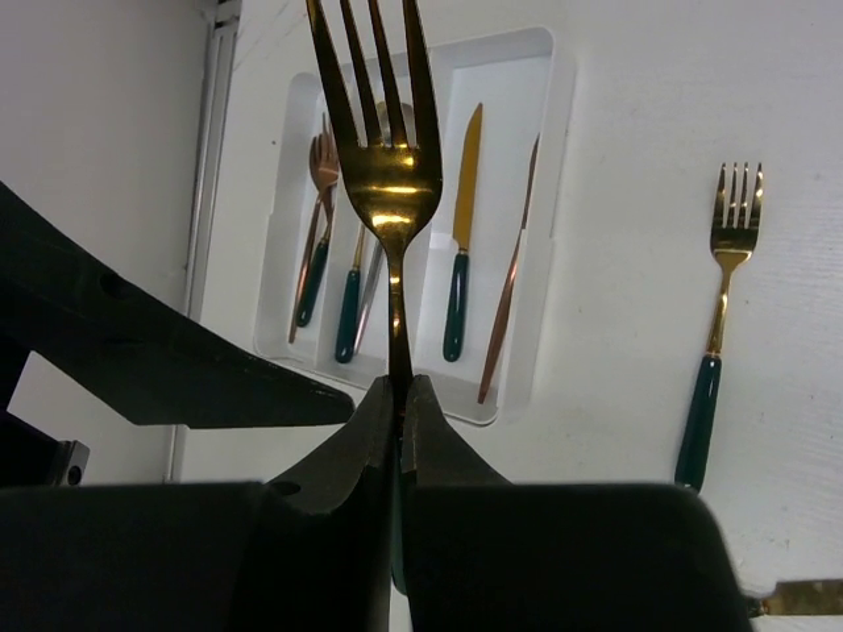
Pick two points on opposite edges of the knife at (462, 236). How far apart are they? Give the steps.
True span ≈ 19.0 cm
Opposite edges: (452, 361), (473, 113)
Apparent span = sqrt((473 - 452)^2 + (361 - 113)^2) = 249 px
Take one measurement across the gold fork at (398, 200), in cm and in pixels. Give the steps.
True span ≈ 2.1 cm
Opposite edges: (354, 209), (440, 192)
Apparent span = sqrt((440 - 354)^2 + (209 - 192)^2) = 88 px
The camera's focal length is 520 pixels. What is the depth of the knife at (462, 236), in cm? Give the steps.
Distance = focal length * true span / apparent span = 520 * 19.0 / 249 = 39.7 cm
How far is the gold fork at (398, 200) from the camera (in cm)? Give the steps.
Distance = focal length * true span / apparent span = 520 * 2.1 / 88 = 12.4 cm
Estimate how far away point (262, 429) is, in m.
0.542
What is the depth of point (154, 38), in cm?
65.8
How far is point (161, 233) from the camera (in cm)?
71.1
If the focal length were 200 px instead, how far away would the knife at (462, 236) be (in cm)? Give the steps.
Distance = focal length * true span / apparent span = 200 * 19.0 / 249 = 15.3 cm
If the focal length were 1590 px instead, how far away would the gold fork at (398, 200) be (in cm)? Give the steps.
Distance = focal length * true span / apparent span = 1590 * 2.1 / 88 = 37.9 cm
